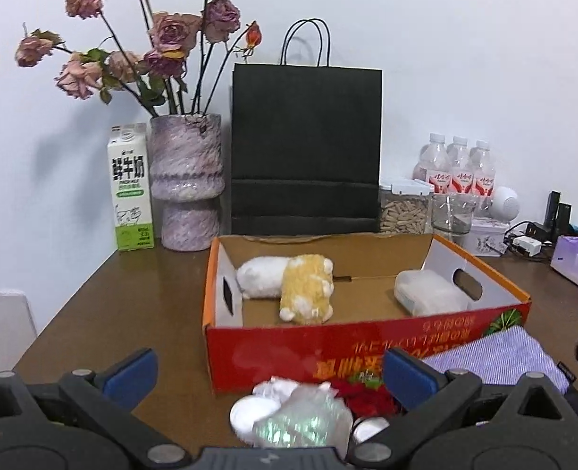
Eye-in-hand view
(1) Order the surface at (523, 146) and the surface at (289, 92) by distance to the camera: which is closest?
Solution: The surface at (289, 92)
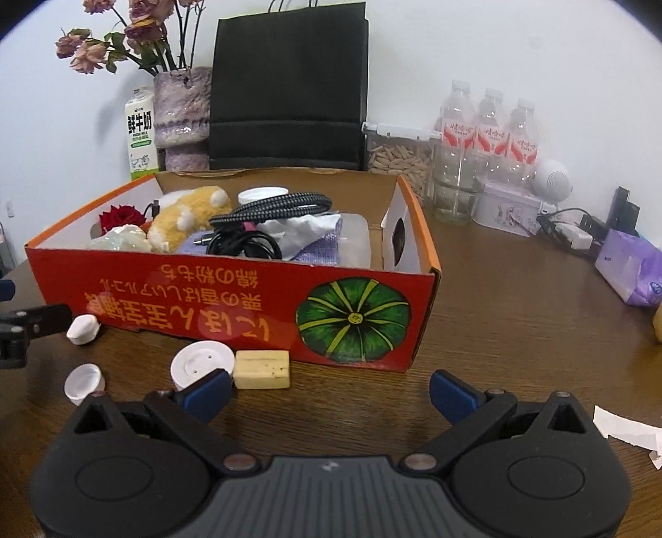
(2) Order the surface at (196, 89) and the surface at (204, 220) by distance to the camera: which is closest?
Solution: The surface at (204, 220)
